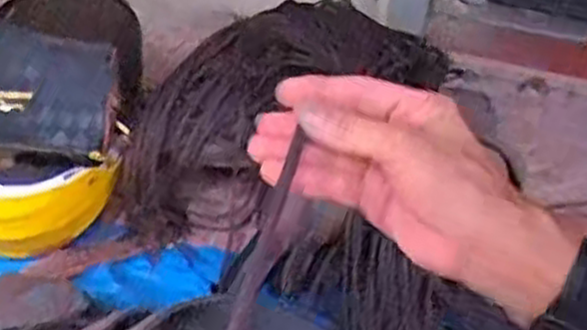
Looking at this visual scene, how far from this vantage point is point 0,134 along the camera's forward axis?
91.0cm

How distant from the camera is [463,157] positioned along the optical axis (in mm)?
354

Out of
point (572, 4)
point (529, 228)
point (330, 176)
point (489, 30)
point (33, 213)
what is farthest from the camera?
point (572, 4)

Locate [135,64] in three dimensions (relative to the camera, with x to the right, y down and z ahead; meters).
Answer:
(-0.196, -0.127, 1.000)

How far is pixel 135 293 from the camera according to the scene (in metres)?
0.977

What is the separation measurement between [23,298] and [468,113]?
0.631m

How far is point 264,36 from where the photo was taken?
1.040 m

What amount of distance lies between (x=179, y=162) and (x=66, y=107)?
0.153 metres

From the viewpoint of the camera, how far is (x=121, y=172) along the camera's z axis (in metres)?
0.979

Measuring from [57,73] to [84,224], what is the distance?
7.12 inches

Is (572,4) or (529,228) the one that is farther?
(572,4)

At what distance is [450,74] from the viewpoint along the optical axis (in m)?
1.108

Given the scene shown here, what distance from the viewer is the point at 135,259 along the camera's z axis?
3.255 ft

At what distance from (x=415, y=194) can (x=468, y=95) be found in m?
0.784

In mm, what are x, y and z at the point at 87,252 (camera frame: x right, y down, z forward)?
(-245, 103, 987)

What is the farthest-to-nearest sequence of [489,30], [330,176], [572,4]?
[572,4], [489,30], [330,176]

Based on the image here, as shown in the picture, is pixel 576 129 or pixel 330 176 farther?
pixel 576 129

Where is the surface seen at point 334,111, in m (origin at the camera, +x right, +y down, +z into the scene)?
(0.021, -0.027, 0.391)

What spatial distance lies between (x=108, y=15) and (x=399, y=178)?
2.502 feet

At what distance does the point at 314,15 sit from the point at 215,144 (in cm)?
21.9

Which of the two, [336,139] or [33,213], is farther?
[33,213]

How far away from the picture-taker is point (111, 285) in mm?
957

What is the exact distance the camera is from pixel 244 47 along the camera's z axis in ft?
3.401
